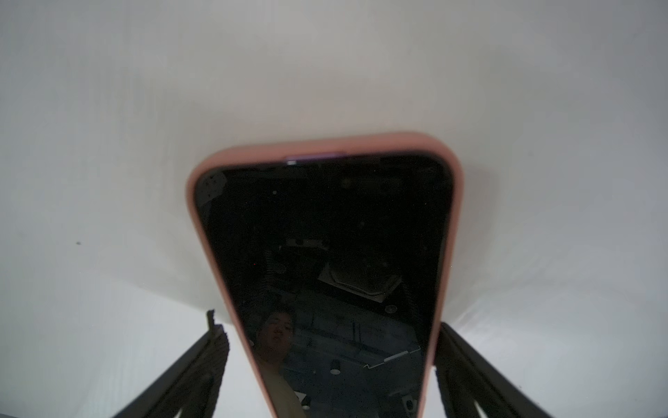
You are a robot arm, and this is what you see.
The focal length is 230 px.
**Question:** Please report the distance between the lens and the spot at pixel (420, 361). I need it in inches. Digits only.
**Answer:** 3.6

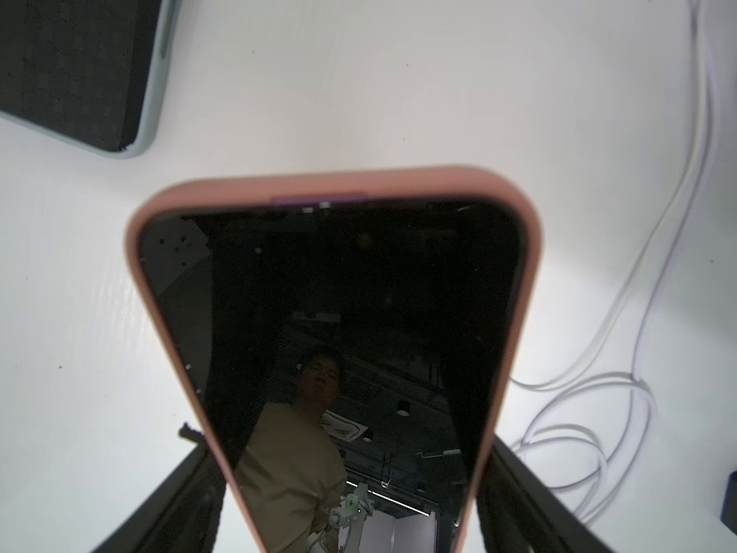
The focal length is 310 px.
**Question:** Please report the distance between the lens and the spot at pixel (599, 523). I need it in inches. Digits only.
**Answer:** 10.0

